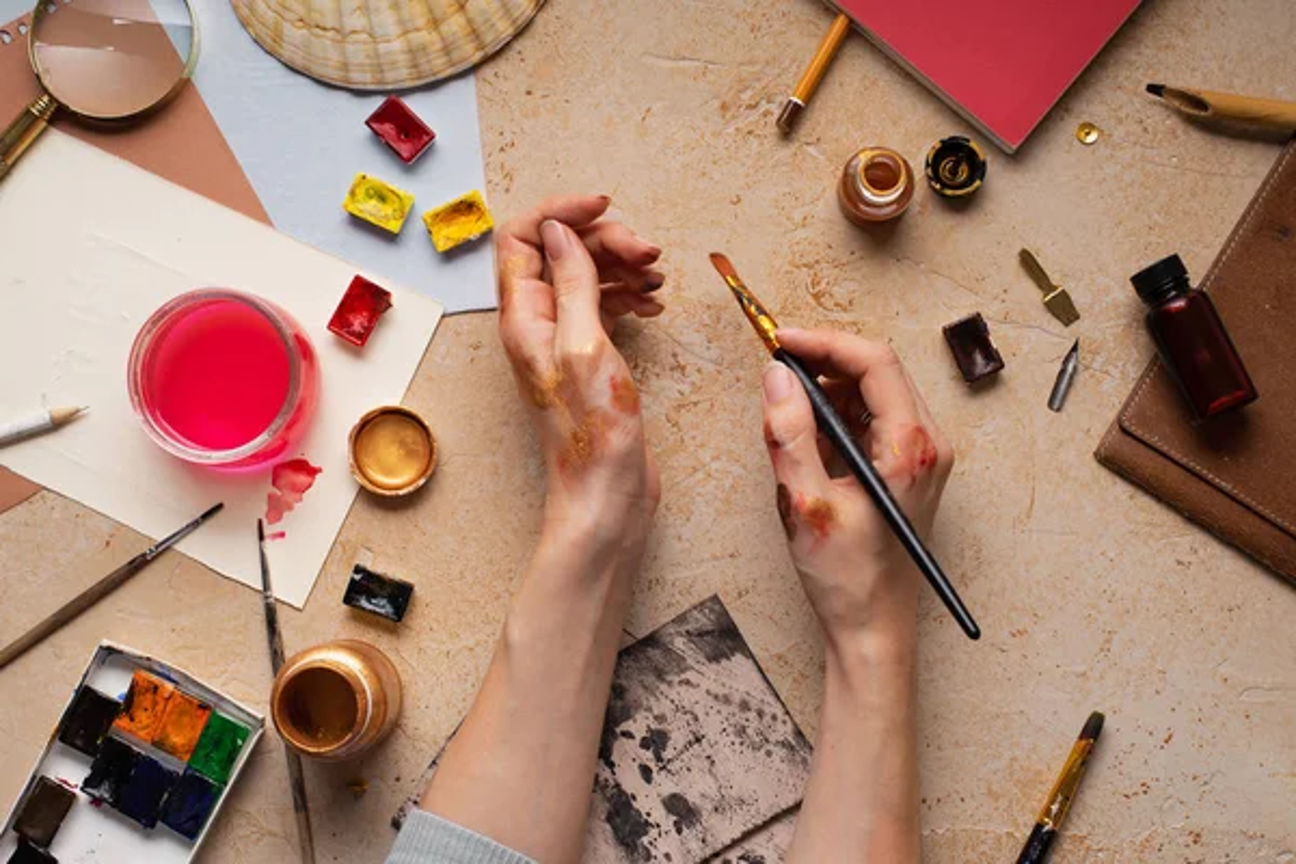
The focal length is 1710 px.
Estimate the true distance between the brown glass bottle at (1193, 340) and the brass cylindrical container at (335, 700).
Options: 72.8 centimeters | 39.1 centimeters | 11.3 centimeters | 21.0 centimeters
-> 39.1 centimeters
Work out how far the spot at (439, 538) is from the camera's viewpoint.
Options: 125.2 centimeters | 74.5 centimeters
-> 74.5 centimeters
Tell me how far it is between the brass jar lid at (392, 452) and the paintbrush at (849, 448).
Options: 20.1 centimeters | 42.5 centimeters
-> 20.1 centimeters
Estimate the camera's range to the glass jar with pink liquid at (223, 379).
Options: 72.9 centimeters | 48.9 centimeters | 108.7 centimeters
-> 72.9 centimeters
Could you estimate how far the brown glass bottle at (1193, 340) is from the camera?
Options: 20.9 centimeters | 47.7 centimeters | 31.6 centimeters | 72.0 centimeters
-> 72.0 centimeters
